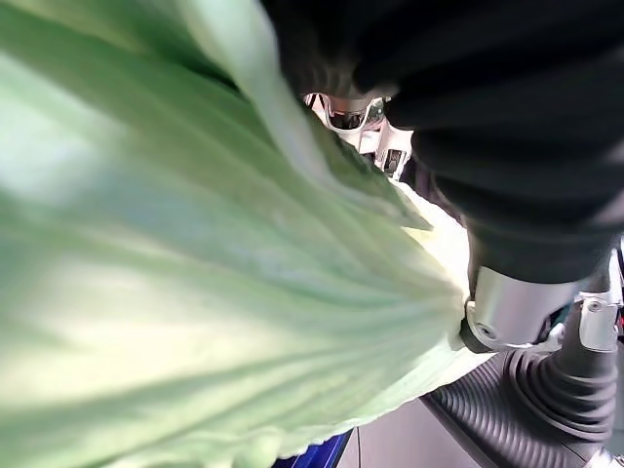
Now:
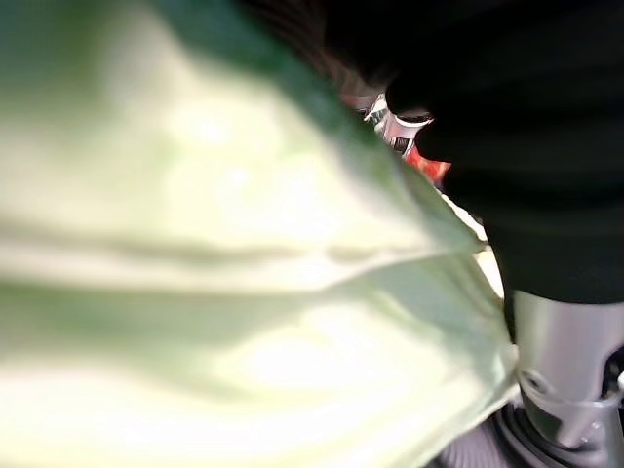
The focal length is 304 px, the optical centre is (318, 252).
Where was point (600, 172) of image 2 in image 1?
on the gripper
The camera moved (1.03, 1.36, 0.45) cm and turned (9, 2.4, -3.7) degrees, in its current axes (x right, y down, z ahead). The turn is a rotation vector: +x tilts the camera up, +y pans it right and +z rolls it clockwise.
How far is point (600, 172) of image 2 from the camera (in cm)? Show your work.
Same point in image 1: it moves with the camera, so can't triangulate
Depth: about 4.3 cm
